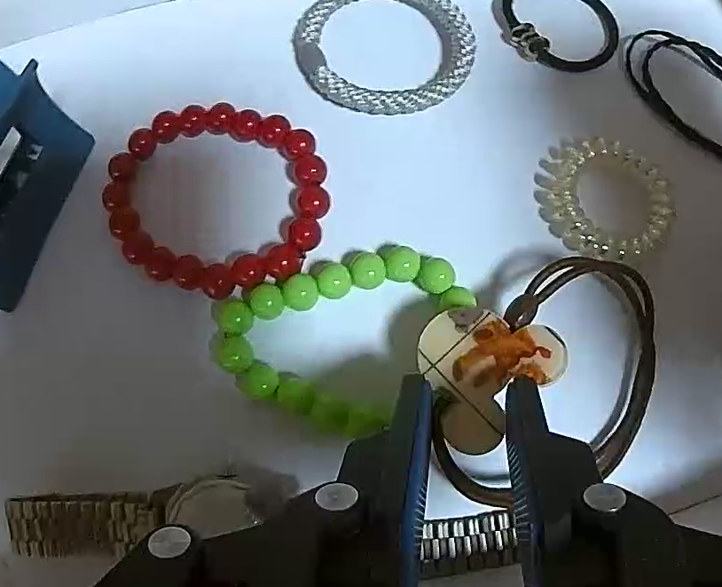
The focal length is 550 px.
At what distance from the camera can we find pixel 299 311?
0.145 metres

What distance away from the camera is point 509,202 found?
15.4 cm

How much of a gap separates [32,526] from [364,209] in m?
0.132

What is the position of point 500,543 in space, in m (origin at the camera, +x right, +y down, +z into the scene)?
(0.034, 0.066, 0.131)

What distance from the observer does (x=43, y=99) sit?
0.459 feet

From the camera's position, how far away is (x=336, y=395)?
142 millimetres

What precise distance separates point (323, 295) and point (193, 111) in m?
0.071

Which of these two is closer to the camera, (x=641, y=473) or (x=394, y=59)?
(x=641, y=473)

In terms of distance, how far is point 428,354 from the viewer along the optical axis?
0.428ft

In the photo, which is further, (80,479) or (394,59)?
(394,59)

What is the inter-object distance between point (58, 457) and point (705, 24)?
0.284 metres

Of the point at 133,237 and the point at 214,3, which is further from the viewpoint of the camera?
the point at 214,3

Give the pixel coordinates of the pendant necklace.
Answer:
[492, 357]

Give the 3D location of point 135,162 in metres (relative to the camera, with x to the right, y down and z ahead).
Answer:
(-0.071, -0.039, 0.156)

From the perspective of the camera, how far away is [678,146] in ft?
0.523

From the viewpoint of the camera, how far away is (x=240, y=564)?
0.241 ft

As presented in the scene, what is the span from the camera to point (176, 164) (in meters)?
0.158

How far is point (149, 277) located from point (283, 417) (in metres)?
0.055
